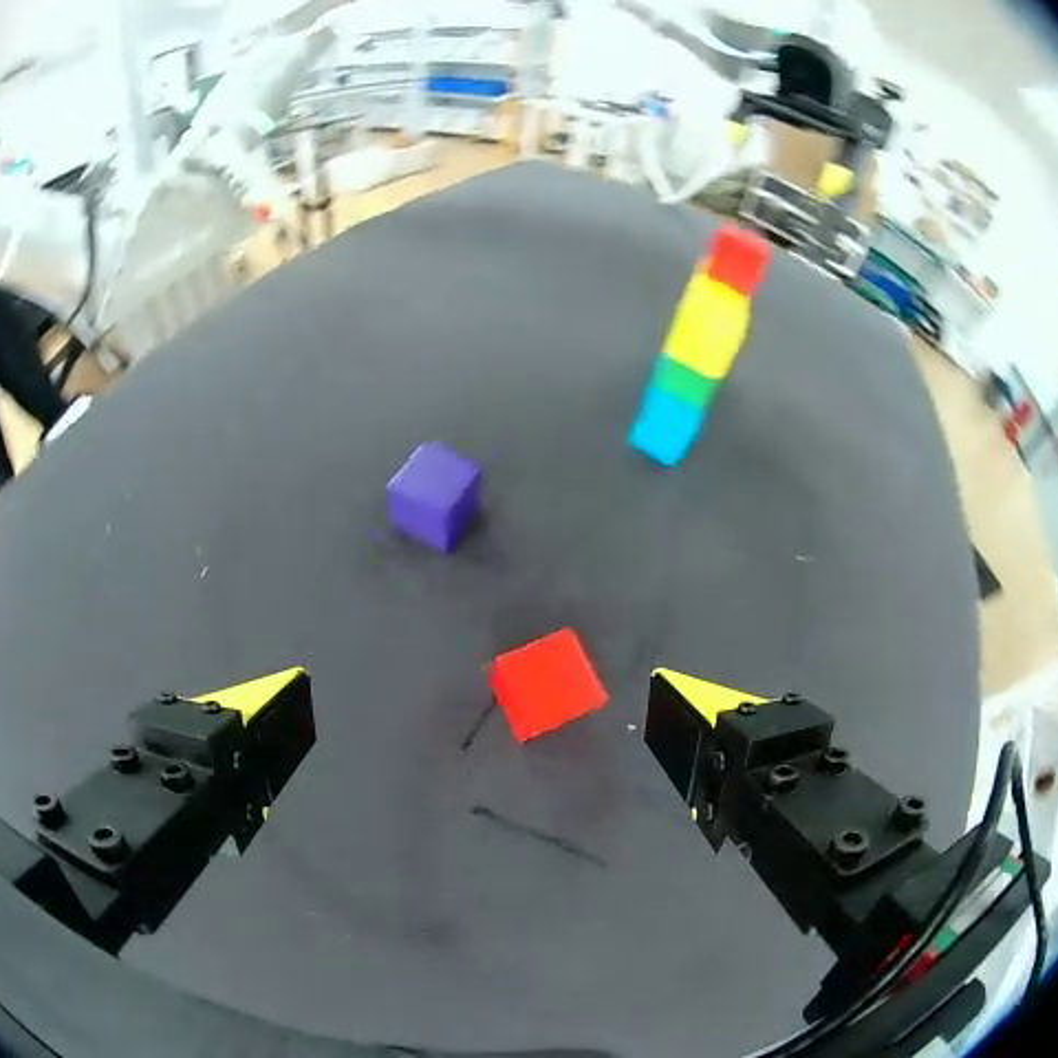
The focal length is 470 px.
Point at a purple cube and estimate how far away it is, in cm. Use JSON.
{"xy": [430, 494], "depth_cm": 18.6}
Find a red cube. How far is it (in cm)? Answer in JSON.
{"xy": [543, 682], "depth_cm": 14.8}
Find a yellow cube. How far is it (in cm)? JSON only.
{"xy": [710, 320], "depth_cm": 19.0}
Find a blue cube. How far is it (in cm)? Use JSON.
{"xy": [666, 428], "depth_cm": 23.8}
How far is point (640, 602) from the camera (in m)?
0.201
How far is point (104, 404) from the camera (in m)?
0.240
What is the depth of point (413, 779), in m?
0.151
